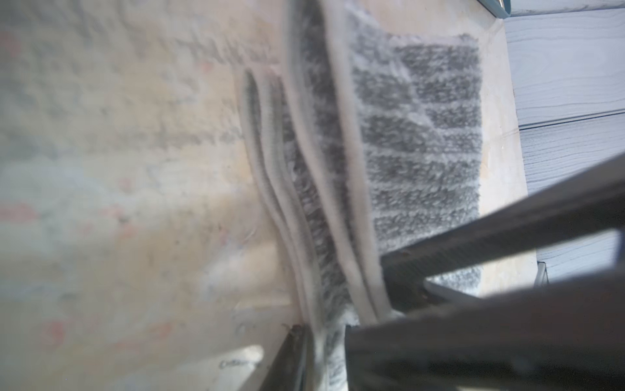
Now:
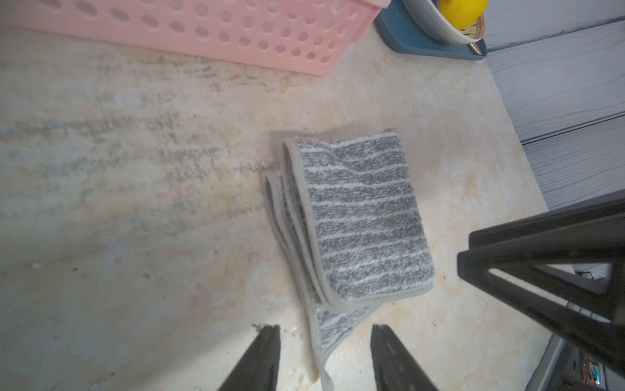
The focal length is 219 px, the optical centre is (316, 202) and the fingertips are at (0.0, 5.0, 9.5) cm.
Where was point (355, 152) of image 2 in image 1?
[414, 62]
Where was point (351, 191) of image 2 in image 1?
[417, 131]
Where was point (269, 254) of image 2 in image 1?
[246, 230]
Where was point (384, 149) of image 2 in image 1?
[462, 68]
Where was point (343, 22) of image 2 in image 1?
out of view
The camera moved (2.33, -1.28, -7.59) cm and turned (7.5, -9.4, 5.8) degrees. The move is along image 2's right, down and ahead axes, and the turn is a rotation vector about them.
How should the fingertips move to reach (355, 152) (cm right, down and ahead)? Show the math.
Match in image 1: (414, 62)
Lens distortion: small
Without the rotation = (414, 62) rotated by (-7.5, 9.4, -5.8) degrees = (437, 79)
Shift in x = 437 - 355 = 82 px
Pixels from centre = 437 - 316 = 121 px
Depth = (focal length * move right - pixels from centre * move ahead) / shift = (219 * 2.33 - 121 * (-7.59)) / 82 = (510.27 - (-918.39)) / 82 = 1428.66 / 82 = 17.4 cm
Right of the camera: about 3.1 cm
Down from the camera: about -3.7 cm
Offset = (right, down, depth) - fingertips = (3.1, -3.7, 17.4) - (0.0, 5.0, 9.5) = (3.1, -8.7, 7.9) cm
If I closed now, would that point be between the fingertips? no
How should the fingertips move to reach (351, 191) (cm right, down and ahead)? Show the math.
Match in image 1: (417, 131)
Lens distortion: small
Without the rotation = (417, 131) rotated by (-7.5, 9.4, -5.8) degrees = (453, 145)
Shift in x = 453 - 351 = 102 px
Pixels from centre = 453 - 316 = 137 px
Depth = (focal length * move right - pixels from centre * move ahead) / shift = (219 * 2.33 - 137 * (-7.59)) / 102 = (510.27 - (-1039.83)) / 102 = 1550.1 / 102 = 15.2 cm
Right of the camera = (x - centre x) * depth / focal length = (351 - 316) * 15.2 / 219 = 2.4 cm
Down from the camera = (y - centre y) * depth / focal length = (191 - 202) * 15.2 / 219 = -0.8 cm
Offset = (right, down, depth) - fingertips = (2.4, -0.8, 15.2) - (0.0, 5.0, 9.5) = (2.4, -5.8, 5.7) cm
If I closed now, would that point be between the fingertips? no
